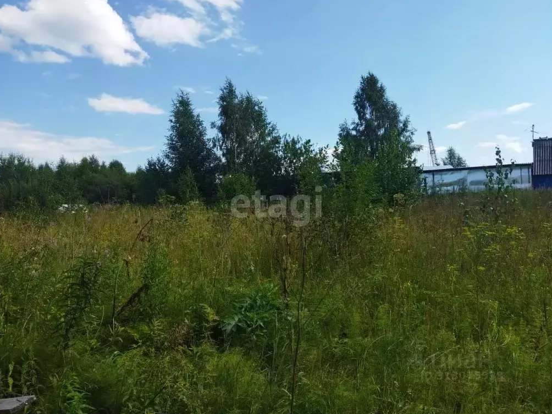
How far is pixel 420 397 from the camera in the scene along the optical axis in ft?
7.66

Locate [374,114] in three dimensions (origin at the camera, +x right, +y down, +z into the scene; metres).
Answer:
(8.37, -7.87, 33.08)

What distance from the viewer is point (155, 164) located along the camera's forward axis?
32.0 metres

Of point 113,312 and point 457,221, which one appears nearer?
point 113,312

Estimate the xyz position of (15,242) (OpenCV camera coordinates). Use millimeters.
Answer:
(-3338, 451, 4995)

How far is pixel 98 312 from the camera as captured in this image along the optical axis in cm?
309

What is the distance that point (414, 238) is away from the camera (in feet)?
17.3

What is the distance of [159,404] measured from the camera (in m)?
2.12

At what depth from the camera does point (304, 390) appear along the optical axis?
2.33 metres

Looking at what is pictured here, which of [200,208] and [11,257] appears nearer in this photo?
[11,257]

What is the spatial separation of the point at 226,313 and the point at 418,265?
240 cm

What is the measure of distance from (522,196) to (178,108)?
989 inches

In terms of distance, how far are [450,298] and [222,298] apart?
2.09 metres

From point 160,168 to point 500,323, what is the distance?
31.0 metres

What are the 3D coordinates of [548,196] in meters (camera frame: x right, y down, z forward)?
(7.47, -0.29, 10.63)

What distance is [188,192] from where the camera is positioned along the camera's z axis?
10311 millimetres

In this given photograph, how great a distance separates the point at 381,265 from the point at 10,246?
438 centimetres

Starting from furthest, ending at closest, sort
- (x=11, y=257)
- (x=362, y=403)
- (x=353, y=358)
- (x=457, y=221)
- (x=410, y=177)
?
(x=410, y=177) → (x=457, y=221) → (x=11, y=257) → (x=353, y=358) → (x=362, y=403)

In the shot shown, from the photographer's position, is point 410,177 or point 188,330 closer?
point 188,330

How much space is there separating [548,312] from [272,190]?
26.4m

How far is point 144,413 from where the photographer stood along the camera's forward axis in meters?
2.06

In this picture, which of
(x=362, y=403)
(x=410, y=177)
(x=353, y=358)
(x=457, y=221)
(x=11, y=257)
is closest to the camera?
(x=362, y=403)

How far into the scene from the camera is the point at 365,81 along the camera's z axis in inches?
1316
